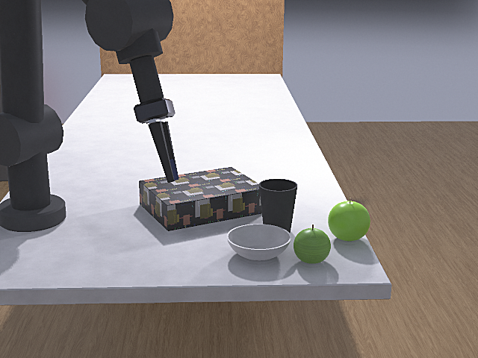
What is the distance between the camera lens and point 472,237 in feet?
11.758

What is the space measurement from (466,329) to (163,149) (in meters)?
1.990

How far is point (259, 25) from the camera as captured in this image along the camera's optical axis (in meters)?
2.912

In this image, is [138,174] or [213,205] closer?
[213,205]

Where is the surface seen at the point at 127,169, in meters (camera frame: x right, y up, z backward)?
(-0.275, 0.023, -1.714)

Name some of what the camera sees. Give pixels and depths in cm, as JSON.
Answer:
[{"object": "cup", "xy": [278, 202], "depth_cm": 129.5}, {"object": "box", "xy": [200, 198], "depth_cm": 136.9}]

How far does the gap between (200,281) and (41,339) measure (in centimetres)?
170.9

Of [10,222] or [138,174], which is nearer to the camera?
[10,222]

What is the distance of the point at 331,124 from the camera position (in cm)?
579.5

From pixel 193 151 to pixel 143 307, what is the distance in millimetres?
1215

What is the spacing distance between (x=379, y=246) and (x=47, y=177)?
7.841 feet

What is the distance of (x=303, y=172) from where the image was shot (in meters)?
1.696

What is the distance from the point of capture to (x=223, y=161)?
1781mm

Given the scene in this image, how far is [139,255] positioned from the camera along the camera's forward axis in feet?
4.082

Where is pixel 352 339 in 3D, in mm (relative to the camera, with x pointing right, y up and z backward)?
(435, -615, -2656)

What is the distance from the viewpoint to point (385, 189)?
427.3 cm

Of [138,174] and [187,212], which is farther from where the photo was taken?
[138,174]

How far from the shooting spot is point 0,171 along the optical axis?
4.374m
